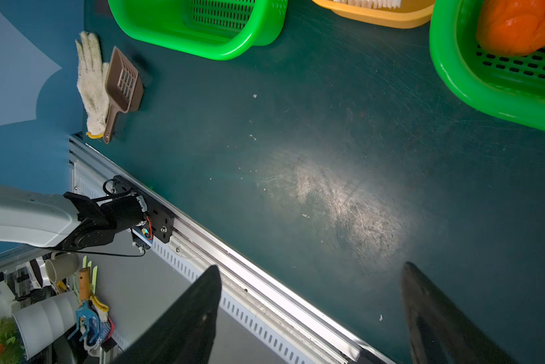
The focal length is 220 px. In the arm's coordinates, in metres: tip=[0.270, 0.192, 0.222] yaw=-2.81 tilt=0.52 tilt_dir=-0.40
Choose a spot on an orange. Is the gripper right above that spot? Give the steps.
Orange: at (538, 2)
Spot straight below the gripper: (371, 177)
Error right in the image ≈ 0.119 m
Error up in the image ≈ 0.144 m
Image right, in the arm's axes = (cos(yaw), sin(yaw)) = (cos(-2.81), sin(-2.81)) = (-0.946, -0.326)
Image up, in the arm's axes = (-sin(yaw), cos(yaw)) = (0.326, -0.946)
Move = error right * image right + error up * image up = 0.119 * (-0.946, -0.326) + 0.144 * (0.326, -0.946) = (-0.066, -0.175) m
Target = tip + move = (0.270, 0.192) + (-0.066, -0.175) = (0.204, 0.017) m
Distance to move = sqrt((-0.066)^2 + (-0.175)^2) = 0.187 m
Lined up (within 0.02 m)? 0.187 >= 0.02, so no
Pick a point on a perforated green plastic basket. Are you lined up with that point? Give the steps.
Perforated green plastic basket: at (207, 13)
Spot straight below the gripper: (371, 177)
Error right in the image ≈ -0.267 m
Error up in the image ≈ 0.231 m
Image right, in the arm's axes = (cos(yaw), sin(yaw)) = (cos(-2.81), sin(-2.81)) = (-0.946, -0.326)
Image up, in the arm's axes = (-sin(yaw), cos(yaw)) = (0.326, -0.946)
Move = error right * image right + error up * image up = -0.267 * (-0.946, -0.326) + 0.231 * (0.326, -0.946) = (0.328, -0.131) m
Target = tip + move = (0.270, 0.192) + (0.328, -0.131) = (0.598, 0.061) m
Distance to move = sqrt(0.328^2 + (-0.131)^2) = 0.353 m
Lined up (within 0.02 m)? 0.353 >= 0.02, so no
